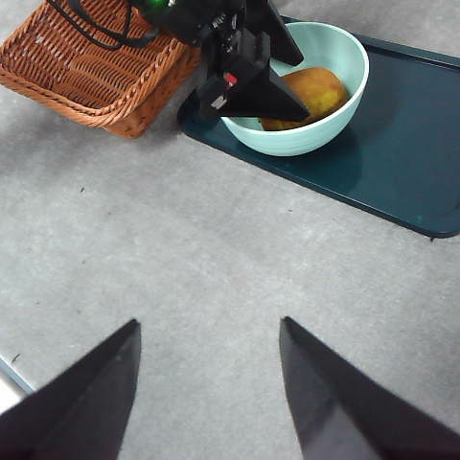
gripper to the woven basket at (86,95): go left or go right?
left
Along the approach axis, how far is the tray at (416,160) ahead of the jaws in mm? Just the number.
229
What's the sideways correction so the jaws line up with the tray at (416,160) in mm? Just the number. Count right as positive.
162
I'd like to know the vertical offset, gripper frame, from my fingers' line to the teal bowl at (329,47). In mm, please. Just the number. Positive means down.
-82
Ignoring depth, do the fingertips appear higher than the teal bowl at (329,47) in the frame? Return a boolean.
false
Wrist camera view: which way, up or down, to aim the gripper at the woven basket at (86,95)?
up
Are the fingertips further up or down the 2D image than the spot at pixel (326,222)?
down
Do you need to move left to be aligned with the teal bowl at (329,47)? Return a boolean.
false
